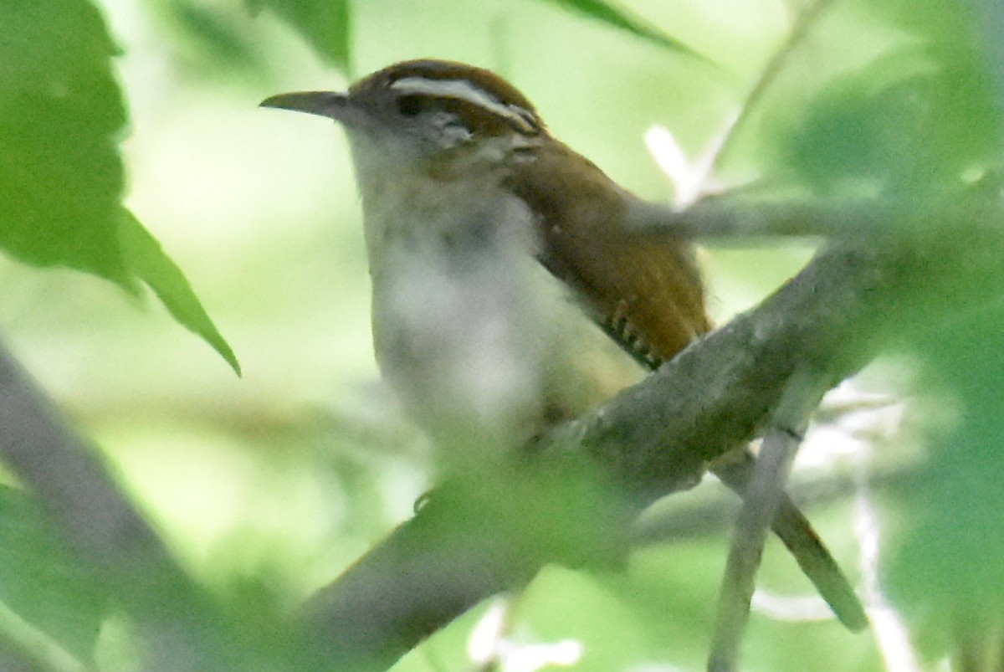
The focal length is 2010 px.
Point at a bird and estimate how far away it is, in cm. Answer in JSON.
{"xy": [512, 269], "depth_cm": 32.5}
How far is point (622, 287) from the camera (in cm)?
33.8
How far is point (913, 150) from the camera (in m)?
0.162
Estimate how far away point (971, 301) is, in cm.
16.3
